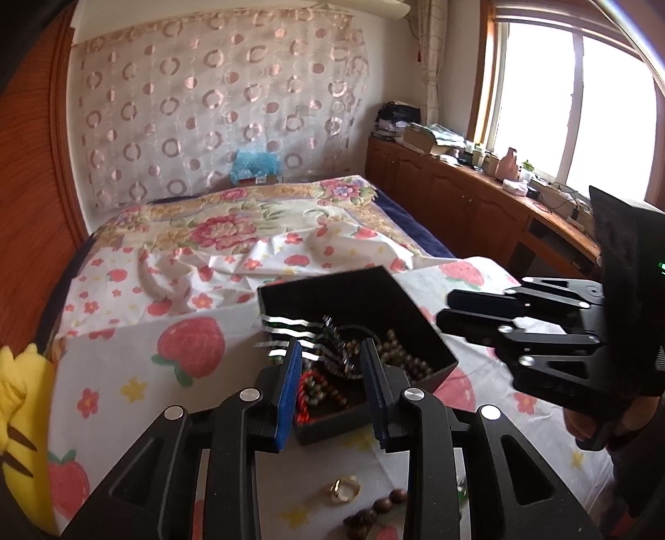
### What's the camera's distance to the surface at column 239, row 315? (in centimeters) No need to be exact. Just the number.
26

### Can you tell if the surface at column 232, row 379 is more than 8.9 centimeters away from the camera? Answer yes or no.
Yes

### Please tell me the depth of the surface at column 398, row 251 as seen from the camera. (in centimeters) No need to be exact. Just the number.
70

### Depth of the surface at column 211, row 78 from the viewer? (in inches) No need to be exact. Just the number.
47

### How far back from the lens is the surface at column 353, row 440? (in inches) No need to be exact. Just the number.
7

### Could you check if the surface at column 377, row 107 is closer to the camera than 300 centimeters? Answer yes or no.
Yes

